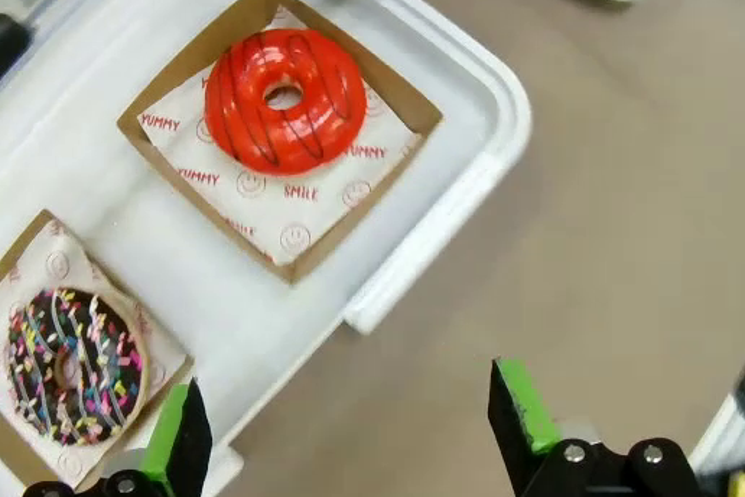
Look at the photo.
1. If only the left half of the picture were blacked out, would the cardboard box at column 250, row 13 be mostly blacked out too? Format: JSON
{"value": "yes"}
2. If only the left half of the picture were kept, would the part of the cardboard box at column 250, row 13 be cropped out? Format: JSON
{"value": "no"}
